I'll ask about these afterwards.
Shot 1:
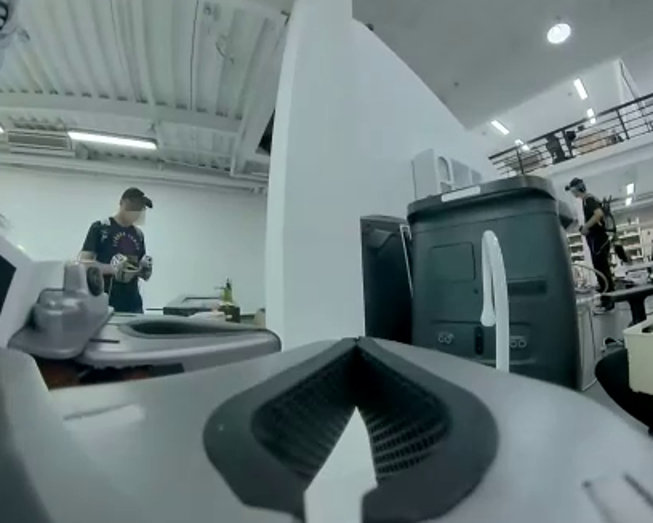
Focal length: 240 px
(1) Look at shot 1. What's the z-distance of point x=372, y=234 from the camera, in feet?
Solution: about 3.5 feet
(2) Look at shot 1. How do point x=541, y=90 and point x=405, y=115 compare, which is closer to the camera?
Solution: point x=405, y=115
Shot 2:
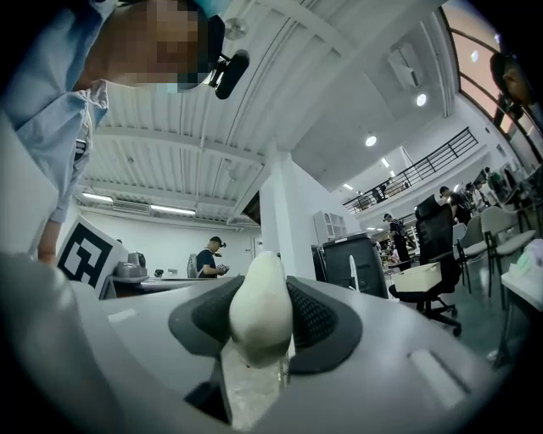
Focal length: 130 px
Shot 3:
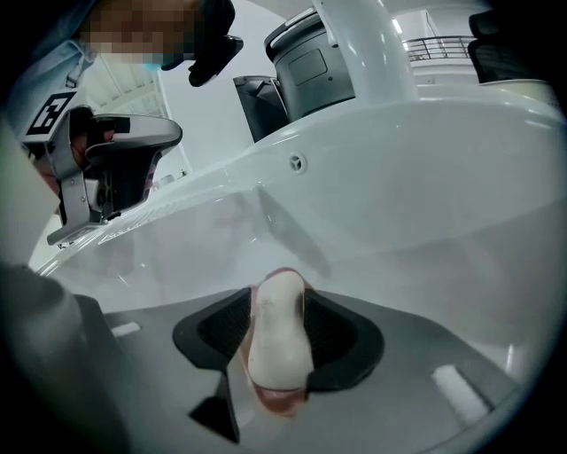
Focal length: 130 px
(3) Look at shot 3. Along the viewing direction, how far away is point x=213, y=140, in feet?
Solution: about 1.2 feet
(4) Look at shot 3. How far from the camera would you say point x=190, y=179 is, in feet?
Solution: about 1.0 feet
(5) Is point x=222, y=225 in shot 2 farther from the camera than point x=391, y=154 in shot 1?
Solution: yes
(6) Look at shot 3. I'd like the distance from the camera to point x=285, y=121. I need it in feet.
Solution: about 2.5 feet
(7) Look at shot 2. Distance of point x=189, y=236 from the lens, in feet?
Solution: about 12.6 feet
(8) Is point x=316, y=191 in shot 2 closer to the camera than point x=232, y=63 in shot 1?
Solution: no
